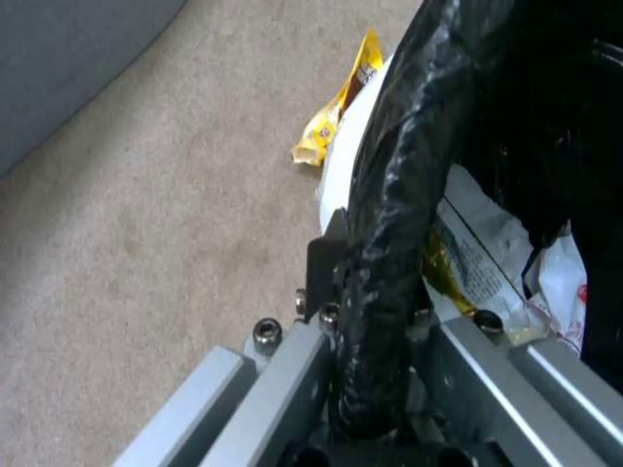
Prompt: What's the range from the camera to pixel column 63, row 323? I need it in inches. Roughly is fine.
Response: 17 inches

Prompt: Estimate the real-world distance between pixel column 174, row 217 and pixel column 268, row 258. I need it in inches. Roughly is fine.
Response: 6 inches

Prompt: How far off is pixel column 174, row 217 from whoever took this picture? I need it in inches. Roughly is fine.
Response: 18 inches

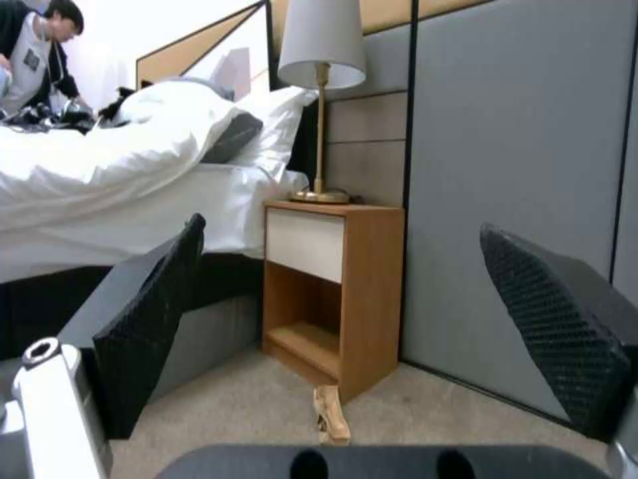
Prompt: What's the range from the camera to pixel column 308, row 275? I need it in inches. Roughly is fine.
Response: 52 inches

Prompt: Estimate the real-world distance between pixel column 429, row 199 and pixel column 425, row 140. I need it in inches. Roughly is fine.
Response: 6 inches

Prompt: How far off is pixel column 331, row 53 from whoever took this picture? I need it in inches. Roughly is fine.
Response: 40 inches

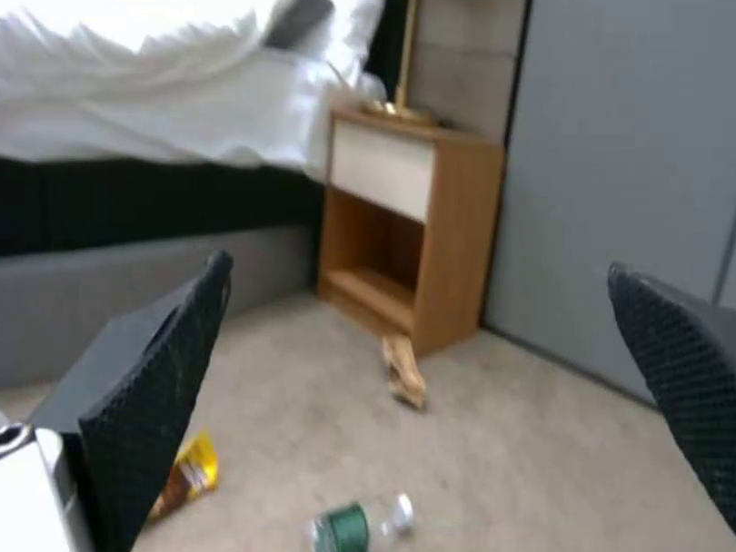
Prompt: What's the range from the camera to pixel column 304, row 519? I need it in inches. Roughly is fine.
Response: 26 inches

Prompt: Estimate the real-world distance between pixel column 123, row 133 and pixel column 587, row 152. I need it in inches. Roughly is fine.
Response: 42 inches

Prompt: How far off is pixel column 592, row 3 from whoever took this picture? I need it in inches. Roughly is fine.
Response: 43 inches

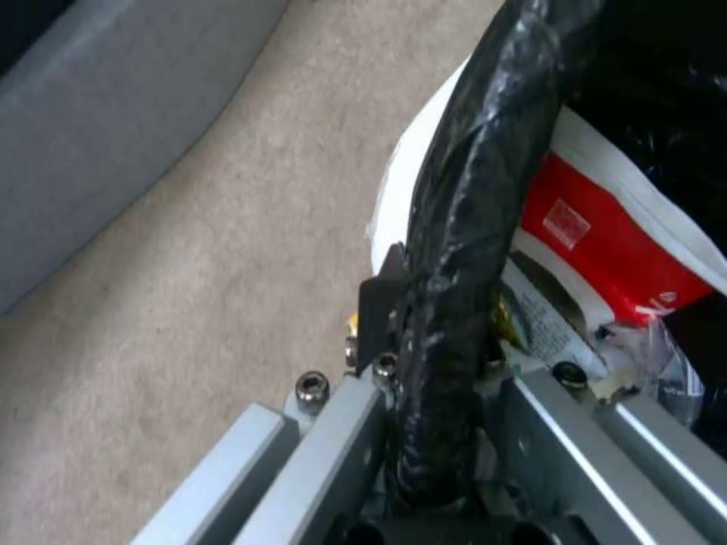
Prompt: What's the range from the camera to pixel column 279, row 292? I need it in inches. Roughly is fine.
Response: 18 inches

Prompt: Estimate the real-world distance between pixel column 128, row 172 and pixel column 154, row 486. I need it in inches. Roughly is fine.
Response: 12 inches

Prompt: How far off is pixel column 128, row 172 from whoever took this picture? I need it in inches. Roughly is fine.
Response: 20 inches

